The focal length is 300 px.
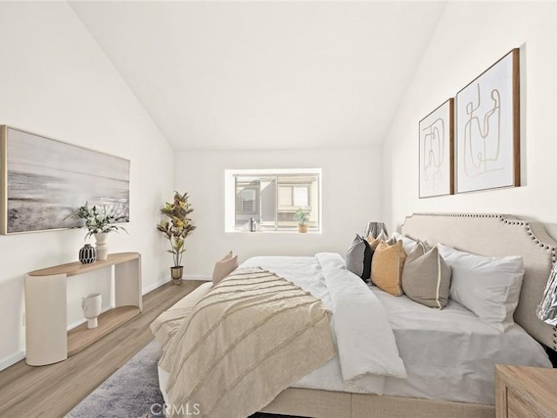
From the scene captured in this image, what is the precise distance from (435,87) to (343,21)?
1.13 meters

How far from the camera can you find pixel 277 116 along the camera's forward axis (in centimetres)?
427

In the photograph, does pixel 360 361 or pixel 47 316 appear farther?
pixel 47 316

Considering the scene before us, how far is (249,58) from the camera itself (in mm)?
3442

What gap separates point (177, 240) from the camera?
475 cm

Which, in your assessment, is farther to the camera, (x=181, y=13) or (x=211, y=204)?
(x=211, y=204)

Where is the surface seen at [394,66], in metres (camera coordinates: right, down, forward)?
(1.33, -1.64, 3.46)

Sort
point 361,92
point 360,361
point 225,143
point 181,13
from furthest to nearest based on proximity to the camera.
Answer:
1. point 225,143
2. point 361,92
3. point 181,13
4. point 360,361

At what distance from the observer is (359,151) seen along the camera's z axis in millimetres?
4873

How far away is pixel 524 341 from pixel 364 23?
2967mm

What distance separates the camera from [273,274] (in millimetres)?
2459

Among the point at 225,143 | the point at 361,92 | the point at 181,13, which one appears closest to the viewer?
the point at 181,13

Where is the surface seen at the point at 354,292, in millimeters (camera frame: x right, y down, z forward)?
(464, 507, 1826)

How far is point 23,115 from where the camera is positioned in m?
2.40

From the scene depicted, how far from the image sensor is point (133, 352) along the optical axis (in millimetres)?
2459

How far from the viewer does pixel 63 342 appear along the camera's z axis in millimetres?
2334

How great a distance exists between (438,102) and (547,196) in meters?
1.59

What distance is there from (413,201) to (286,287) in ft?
7.11

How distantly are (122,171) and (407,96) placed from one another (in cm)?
367

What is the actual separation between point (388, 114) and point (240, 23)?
229cm

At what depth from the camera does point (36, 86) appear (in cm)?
253

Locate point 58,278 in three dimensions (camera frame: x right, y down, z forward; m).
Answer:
(-1.74, 0.55, 2.33)

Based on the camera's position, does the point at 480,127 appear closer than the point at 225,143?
Yes
